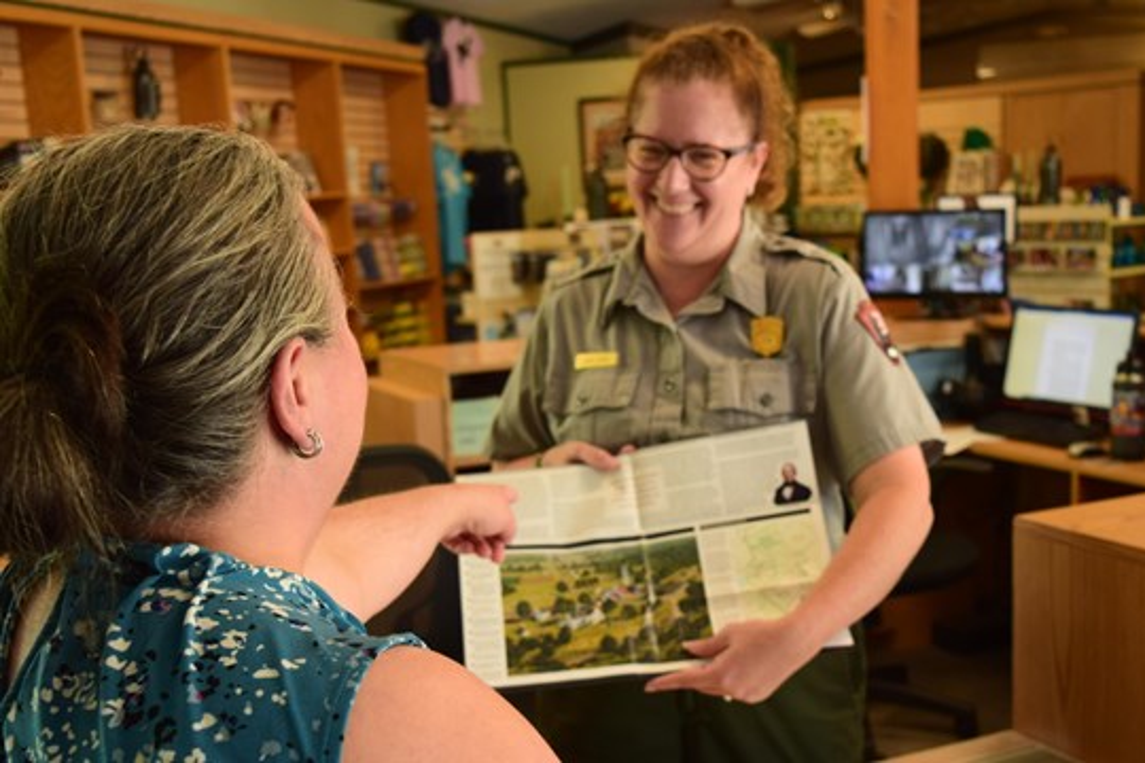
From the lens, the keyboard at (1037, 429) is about 4794 millimetres away.
